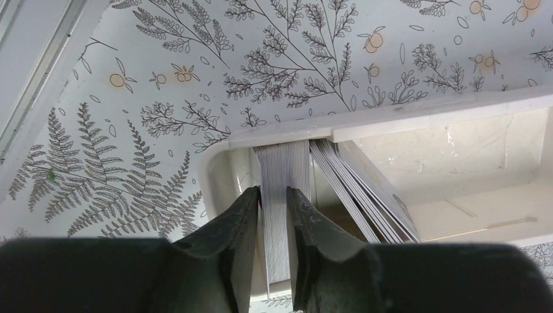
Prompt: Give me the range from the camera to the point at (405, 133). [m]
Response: 0.205 metres

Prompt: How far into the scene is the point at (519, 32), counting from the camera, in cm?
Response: 20.0 centimetres

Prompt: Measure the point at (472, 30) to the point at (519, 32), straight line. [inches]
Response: 1.5 inches

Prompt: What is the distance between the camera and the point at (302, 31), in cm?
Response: 18.2 centimetres

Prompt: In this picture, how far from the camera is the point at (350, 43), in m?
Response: 0.188 metres

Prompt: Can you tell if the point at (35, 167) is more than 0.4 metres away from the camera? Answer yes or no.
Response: no

